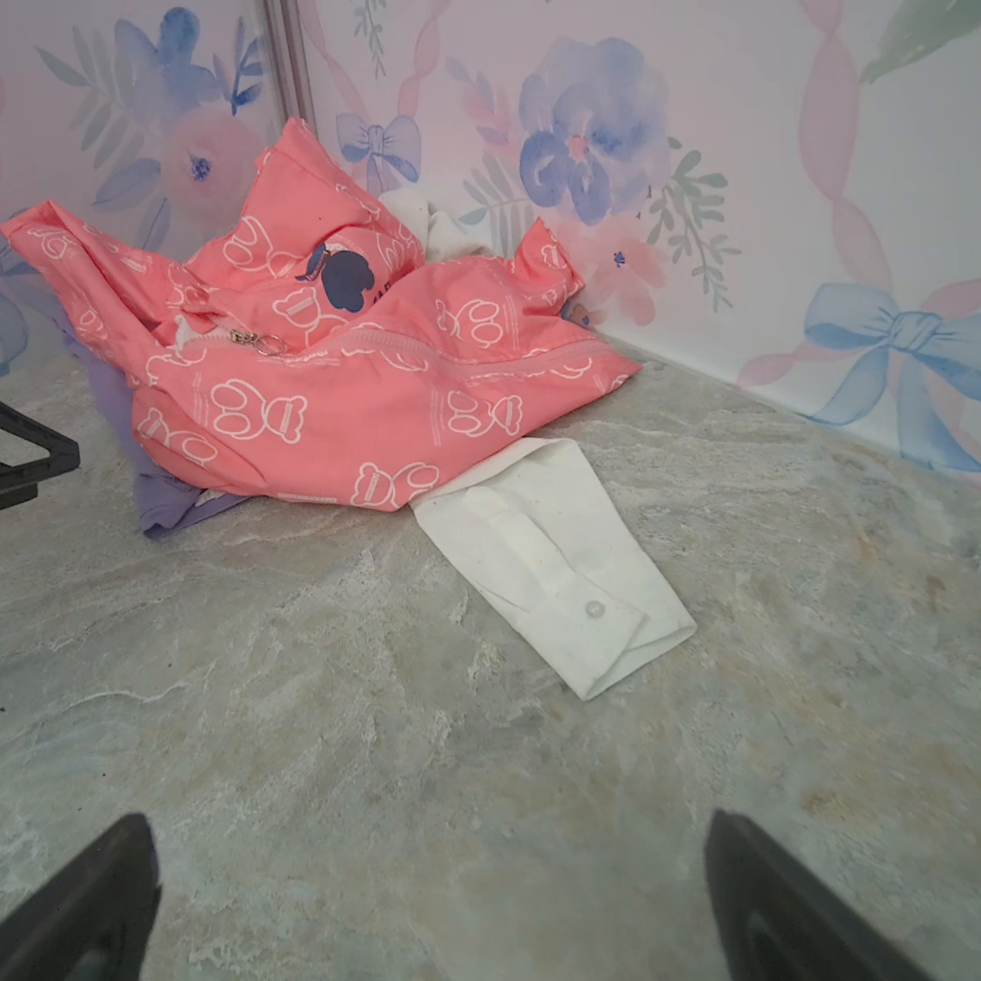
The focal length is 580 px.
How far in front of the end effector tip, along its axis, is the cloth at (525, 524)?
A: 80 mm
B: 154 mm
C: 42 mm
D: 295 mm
D
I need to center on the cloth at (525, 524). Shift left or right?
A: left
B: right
B
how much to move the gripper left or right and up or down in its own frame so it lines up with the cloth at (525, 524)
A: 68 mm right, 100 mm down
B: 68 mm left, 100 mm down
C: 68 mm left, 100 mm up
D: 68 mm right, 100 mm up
A
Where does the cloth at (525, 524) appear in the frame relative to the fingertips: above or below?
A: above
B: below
A
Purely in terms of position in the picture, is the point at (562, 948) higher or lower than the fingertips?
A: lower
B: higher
A
